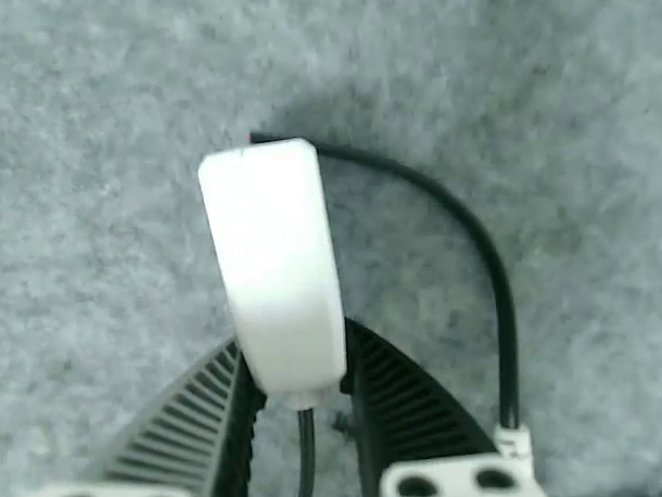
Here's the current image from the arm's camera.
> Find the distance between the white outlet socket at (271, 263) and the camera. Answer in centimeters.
9.1 cm
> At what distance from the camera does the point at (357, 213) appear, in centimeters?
13.6 cm
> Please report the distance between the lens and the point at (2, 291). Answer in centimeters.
13.2 cm
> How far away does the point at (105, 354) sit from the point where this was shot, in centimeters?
13.9 cm
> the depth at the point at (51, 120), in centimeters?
12.2 cm
